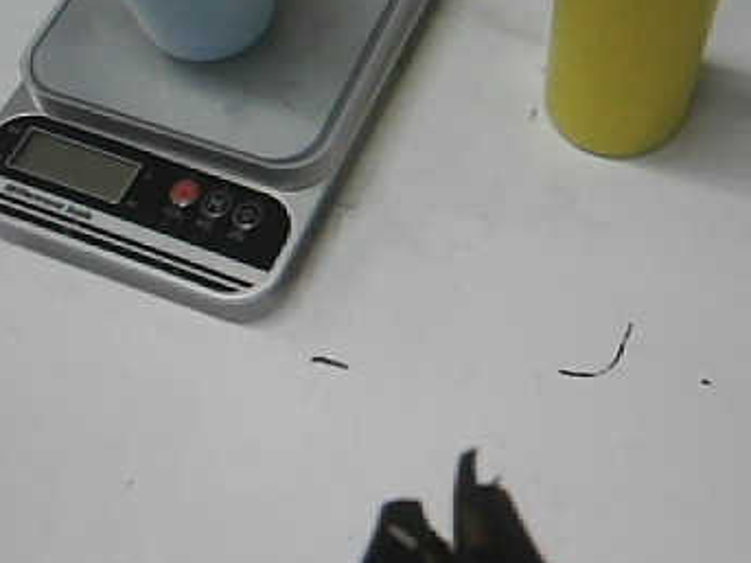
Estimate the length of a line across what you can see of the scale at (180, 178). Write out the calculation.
Real span ≈ 14.9 cm
Edges: (59, 1), (352, 155)
Span in the image = sqrt((352 - 59)^2 + (155 - 1)^2) = 331 px
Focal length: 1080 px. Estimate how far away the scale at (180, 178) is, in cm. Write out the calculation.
Distance = focal length * real span / span in the image = 1080 * 14.9 / 331 = 48.6 cm
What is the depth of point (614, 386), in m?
0.422
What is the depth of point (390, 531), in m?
0.103
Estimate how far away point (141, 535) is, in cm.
40.0
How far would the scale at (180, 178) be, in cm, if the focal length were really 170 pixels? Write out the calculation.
Distance = focal length * real span / span in the image = 170 * 14.9 / 331 = 7.7 cm
